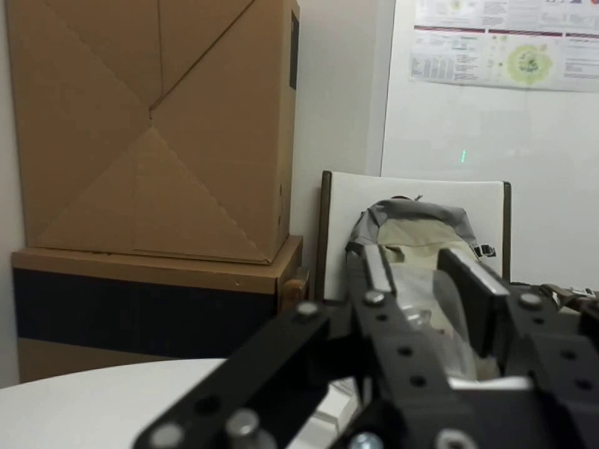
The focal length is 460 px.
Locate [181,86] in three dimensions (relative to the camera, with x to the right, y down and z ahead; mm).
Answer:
(-229, -270, 915)

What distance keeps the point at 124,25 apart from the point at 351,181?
582mm

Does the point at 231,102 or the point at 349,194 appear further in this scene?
the point at 349,194

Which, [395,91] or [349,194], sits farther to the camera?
[395,91]

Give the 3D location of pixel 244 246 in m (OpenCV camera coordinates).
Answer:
(-0.110, 0.044, 0.937)

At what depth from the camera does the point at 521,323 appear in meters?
0.11

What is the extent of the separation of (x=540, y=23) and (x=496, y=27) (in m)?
0.17

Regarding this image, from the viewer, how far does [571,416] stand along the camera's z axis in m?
0.07

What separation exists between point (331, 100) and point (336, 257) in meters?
0.39

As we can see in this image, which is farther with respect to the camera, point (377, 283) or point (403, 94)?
point (403, 94)

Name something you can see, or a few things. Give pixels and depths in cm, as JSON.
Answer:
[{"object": "jug", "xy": [454, 305], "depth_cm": 15.4}]

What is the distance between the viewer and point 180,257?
97.4cm

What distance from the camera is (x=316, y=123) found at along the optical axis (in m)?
1.15

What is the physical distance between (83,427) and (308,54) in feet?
3.06

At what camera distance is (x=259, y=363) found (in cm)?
10.0

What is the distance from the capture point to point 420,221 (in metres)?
1.07

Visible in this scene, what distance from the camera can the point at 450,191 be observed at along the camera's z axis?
44.24 inches

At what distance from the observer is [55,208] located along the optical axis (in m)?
1.01
